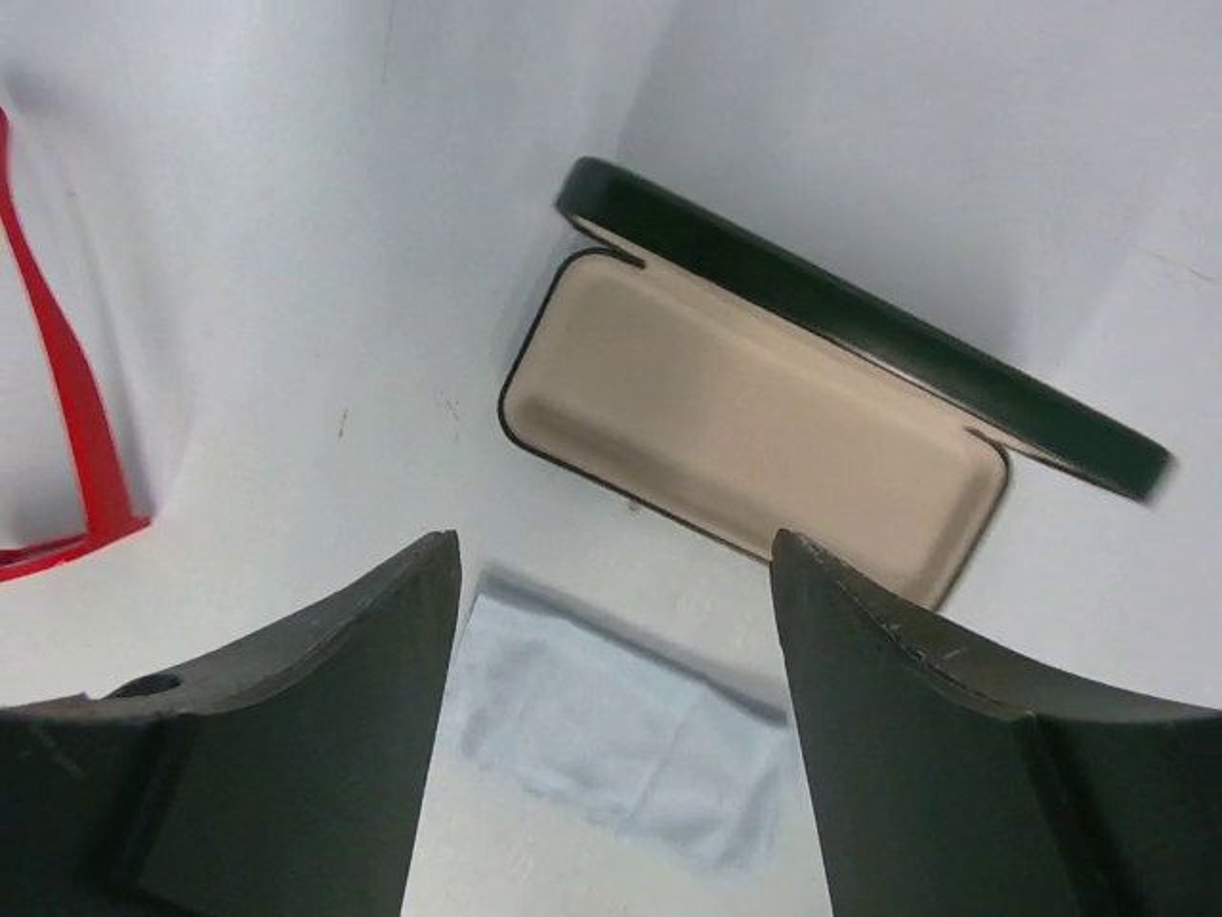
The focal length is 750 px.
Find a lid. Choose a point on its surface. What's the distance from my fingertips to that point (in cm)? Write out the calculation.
Where the fingertips would meet: pixel (613, 548), depth ≈ 14.9 cm
Lid: pixel (608, 201), depth ≈ 16.7 cm
Forward = object depth − fingertip depth = 16.7 − 14.9 = 1.8 cm
Right of the fingertips ≈ -0.1 cm
Down from the fingertips ≈ -7.5 cm
Total distance = √(forward² + right² + down²) = √(1.8² + (-0.1)² + (-7.5)²) = 7.7 cm
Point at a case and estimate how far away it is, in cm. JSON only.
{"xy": [701, 371], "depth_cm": 25.5}
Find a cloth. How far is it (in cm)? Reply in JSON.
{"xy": [608, 730], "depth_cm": 27.5}
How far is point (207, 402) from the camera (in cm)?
26.0
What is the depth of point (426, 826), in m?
0.282
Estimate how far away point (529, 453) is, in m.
0.260
